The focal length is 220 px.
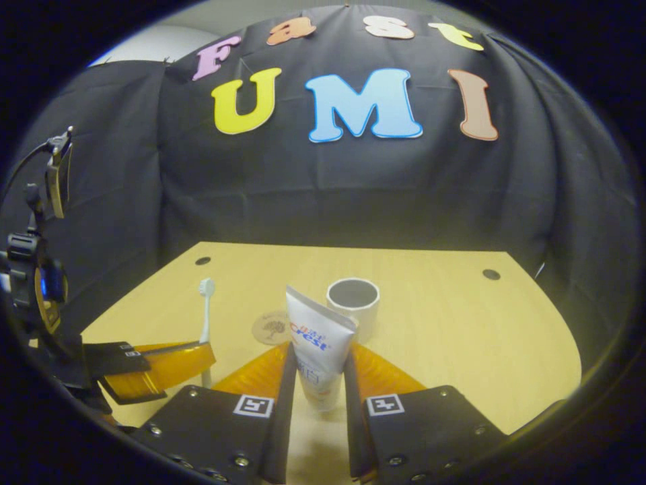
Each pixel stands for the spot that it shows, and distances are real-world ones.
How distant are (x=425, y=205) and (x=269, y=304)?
52.9 centimetres

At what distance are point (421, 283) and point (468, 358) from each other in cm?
22.6

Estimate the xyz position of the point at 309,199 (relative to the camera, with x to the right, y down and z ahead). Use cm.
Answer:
(-4.3, -16.1, 69.3)

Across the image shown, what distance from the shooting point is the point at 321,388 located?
112 millimetres

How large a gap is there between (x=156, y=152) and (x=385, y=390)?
3.976 ft

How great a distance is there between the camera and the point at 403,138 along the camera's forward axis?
0.532m

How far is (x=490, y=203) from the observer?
52.4 centimetres

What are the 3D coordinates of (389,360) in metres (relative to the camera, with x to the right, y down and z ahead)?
(0.097, 0.192, 0.259)

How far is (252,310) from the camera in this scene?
38.8 cm

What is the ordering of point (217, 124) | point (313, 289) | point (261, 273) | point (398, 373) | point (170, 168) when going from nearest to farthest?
point (398, 373) < point (313, 289) < point (261, 273) < point (217, 124) < point (170, 168)

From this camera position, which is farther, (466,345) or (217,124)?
(217,124)

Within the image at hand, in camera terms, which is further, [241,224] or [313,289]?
[241,224]

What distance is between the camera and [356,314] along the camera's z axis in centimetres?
25.7

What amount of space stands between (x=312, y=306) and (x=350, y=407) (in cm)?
6.4

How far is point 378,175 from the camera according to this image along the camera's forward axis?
23.64 inches

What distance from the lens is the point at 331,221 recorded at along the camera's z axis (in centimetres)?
69.9

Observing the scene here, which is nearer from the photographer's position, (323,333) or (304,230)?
(323,333)

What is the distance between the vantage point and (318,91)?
21.44 inches

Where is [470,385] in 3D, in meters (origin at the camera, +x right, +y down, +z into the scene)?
(0.206, 0.221, 0.175)

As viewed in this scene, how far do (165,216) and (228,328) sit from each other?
0.883 metres

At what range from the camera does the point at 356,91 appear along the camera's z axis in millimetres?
515

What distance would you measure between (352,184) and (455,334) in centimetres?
53.4

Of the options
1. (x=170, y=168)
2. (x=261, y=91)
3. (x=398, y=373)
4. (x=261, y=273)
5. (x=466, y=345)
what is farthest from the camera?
(x=170, y=168)
